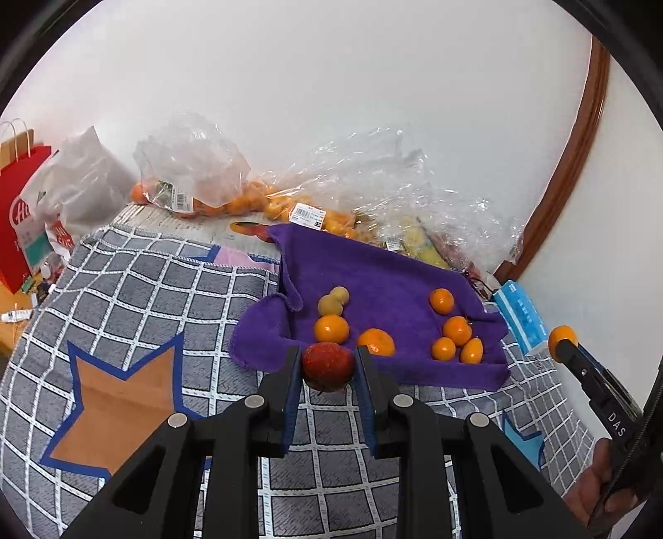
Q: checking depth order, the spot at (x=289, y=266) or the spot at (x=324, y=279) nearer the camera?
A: The spot at (x=289, y=266) is nearer.
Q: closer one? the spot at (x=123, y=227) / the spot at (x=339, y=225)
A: The spot at (x=123, y=227), it seems.
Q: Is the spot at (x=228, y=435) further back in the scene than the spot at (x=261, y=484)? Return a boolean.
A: false
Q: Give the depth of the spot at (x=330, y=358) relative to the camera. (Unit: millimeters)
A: Somewhere near 108mm.
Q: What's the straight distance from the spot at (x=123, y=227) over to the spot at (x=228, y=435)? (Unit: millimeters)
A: Around 348mm, point to point.
